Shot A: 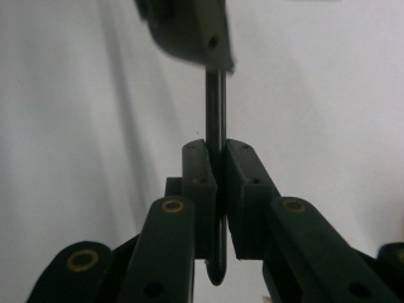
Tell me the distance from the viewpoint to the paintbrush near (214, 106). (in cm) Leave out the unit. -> 9.3
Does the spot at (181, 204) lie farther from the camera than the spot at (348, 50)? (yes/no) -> no
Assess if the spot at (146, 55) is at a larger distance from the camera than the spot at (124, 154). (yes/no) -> yes
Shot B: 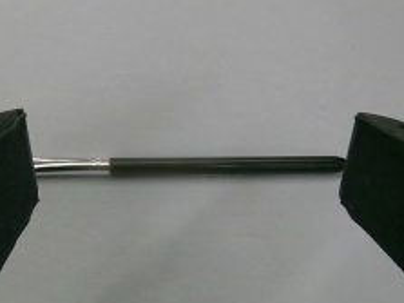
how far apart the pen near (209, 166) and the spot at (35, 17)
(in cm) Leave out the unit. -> 13.8
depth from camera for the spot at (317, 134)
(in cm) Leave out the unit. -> 18.5
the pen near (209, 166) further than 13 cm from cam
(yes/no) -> yes
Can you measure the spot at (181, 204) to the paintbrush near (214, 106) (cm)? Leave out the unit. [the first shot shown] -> 3.7
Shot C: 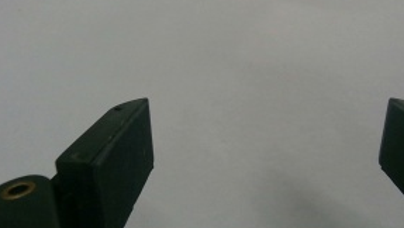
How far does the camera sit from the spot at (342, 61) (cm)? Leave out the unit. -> 17.3
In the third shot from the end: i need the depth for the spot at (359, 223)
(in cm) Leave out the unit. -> 19.3
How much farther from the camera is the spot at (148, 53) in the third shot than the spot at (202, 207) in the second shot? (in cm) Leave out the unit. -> 4.0
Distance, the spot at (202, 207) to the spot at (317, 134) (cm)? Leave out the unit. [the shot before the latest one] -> 6.5
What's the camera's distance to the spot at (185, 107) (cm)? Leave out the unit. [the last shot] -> 17.5
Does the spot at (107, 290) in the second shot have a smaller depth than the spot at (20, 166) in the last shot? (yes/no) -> yes
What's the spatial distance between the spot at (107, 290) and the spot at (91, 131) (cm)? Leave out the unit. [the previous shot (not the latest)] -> 7.4
